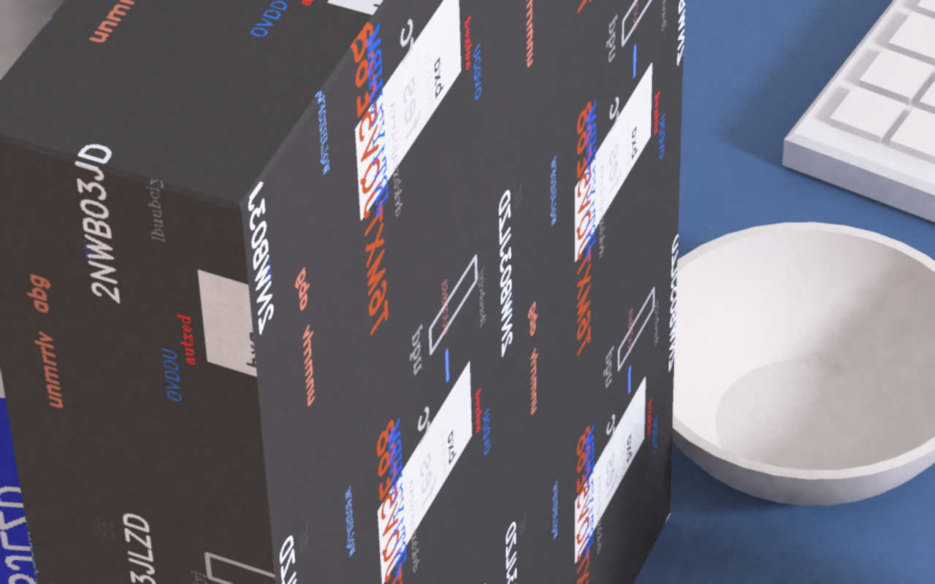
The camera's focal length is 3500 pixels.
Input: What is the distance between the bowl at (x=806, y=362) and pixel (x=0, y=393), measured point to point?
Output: They're about 28.1 cm apart.
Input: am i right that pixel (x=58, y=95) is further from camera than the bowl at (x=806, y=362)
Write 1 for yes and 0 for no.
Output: 0
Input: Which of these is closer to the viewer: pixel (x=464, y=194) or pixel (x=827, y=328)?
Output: Pixel (x=464, y=194), I think.
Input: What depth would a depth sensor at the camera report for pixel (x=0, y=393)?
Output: Roughly 73.9 cm from the viewpoint.
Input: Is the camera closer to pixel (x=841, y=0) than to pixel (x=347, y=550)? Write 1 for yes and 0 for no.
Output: 0
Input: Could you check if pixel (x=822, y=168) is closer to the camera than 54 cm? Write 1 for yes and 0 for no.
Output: 0
